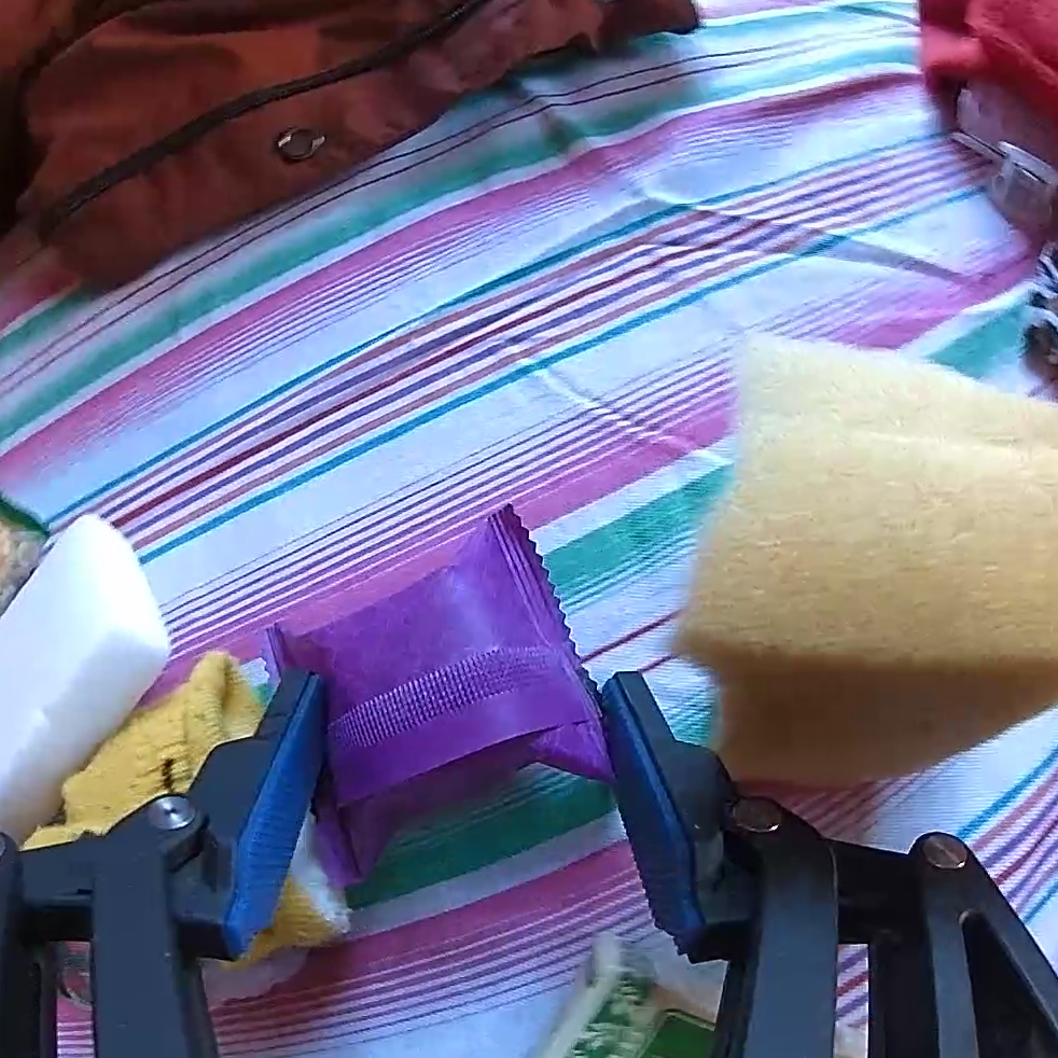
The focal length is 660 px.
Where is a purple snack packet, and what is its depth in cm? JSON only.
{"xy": [455, 681], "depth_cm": 10.3}
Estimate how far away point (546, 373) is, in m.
0.164
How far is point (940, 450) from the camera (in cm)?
6.3
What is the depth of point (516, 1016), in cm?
10.4
